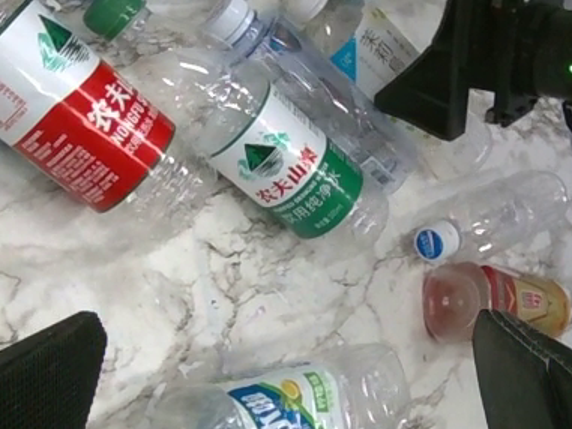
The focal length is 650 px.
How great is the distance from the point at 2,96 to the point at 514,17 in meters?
0.30

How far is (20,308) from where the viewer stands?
1.094 ft

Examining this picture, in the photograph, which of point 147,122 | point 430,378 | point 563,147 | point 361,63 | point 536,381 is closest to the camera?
point 536,381

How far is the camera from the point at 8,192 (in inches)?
13.42

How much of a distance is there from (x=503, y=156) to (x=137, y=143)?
48.0 centimetres

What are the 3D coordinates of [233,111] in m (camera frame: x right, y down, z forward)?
(-0.030, -0.059, 0.383)

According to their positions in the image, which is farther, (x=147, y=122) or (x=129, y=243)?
(x=129, y=243)

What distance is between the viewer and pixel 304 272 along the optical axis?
0.47 metres

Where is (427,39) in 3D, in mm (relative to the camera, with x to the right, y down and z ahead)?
(138, -170, 635)

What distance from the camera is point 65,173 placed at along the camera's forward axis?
0.32 metres

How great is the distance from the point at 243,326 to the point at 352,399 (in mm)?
86

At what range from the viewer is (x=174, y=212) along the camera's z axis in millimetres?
389

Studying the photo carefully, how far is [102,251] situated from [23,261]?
0.145 feet

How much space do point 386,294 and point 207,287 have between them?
0.566 ft

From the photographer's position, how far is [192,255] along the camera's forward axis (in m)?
0.41

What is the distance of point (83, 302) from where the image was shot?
355 millimetres

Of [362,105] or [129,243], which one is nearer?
[129,243]

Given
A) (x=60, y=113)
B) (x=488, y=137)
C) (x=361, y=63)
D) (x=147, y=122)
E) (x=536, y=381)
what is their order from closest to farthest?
(x=536, y=381)
(x=60, y=113)
(x=147, y=122)
(x=361, y=63)
(x=488, y=137)

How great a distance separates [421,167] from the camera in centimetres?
58.7

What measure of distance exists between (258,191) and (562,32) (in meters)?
0.21

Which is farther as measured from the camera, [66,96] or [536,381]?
[66,96]

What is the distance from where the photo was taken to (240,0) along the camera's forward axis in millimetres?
419

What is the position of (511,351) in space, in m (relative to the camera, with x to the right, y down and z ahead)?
(0.043, 0.026, 0.121)
